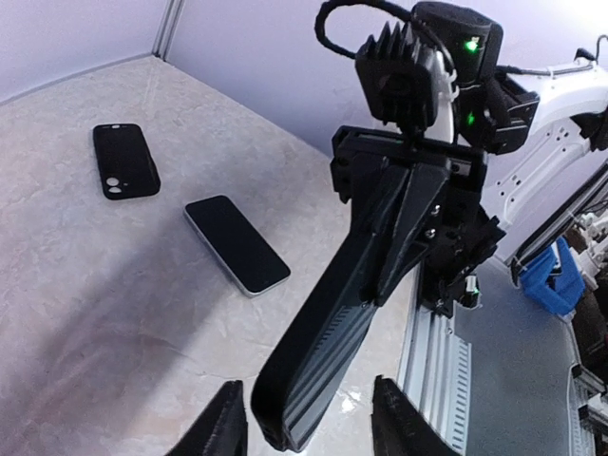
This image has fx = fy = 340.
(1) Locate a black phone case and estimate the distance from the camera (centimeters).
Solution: x=124, y=161, 39.9 cm
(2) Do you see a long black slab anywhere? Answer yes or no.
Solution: yes
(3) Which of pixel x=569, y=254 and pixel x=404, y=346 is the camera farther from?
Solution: pixel x=569, y=254
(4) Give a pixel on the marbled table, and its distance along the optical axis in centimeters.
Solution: x=104, y=313, 27.0 cm
